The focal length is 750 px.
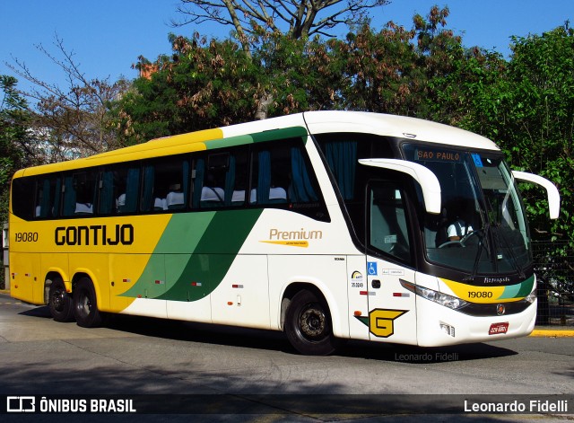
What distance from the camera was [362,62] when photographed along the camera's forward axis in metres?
24.9

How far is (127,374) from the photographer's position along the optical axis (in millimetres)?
9680

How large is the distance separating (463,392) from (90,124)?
30.7 metres

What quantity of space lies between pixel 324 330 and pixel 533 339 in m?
4.83

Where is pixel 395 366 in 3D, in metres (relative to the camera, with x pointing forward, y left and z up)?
(10.25, -1.47, -2.11)

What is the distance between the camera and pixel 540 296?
15695mm

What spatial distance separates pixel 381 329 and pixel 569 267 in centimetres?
686

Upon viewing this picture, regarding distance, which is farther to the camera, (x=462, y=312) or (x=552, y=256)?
(x=552, y=256)

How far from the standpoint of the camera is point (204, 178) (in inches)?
520

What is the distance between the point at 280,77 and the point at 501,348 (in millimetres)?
14304

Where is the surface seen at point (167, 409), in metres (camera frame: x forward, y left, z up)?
(7.48, 1.19, -1.97)

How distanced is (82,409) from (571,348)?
8.33m

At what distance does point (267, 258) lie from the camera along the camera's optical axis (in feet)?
39.4

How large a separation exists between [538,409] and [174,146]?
8.68 metres

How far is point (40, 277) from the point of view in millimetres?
17953

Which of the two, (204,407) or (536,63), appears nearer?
(204,407)

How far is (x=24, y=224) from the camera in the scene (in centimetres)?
1853

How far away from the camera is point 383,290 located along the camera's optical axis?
10.3 m

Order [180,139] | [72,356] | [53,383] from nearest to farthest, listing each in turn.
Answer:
[53,383] < [72,356] < [180,139]

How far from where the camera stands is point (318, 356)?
440 inches

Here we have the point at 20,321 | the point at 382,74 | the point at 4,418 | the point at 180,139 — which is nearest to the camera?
the point at 4,418

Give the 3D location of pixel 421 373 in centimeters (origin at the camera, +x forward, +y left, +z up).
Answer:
(964, -172, -207)

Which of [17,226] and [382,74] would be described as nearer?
[17,226]
